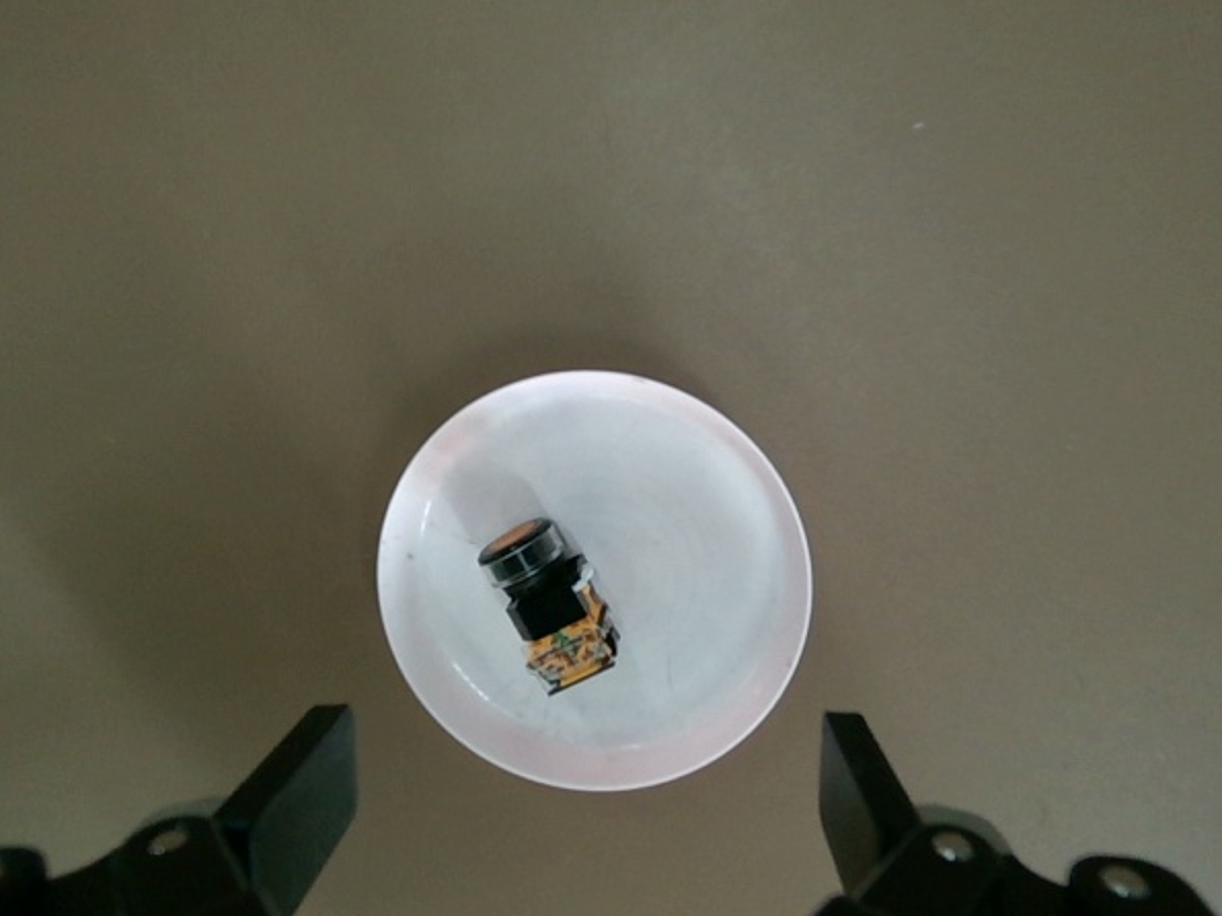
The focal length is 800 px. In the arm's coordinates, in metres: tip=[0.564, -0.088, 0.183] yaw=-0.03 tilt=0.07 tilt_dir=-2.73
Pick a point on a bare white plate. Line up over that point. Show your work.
Bare white plate: at (680, 518)
Spot straight below the gripper: (644, 518)
Error right in the picture ≈ 0.016 m
Error up in the picture ≈ 0.000 m
Picture right, in the arm's axes = (cos(yaw), sin(yaw)) = (cos(-0.03), sin(-0.03)) = (1.000, -0.030)
Picture up, in the arm's axes = (-sin(yaw), cos(yaw)) = (0.030, 1.000)
Move = error right × picture right + error up × picture up = 0.016 × (1.000, -0.030) + 0.000 × (0.030, 1.000) = (0.016, 0.000) m
Target = tip + move = (0.564, -0.088) + (0.016, 0.000) = (0.580, -0.088) m
Length of the move = √(0.016² + 0.000²) = 0.016 m
Lined up before the move (within 0.02 m)? 0.016 < 0.02, so yes
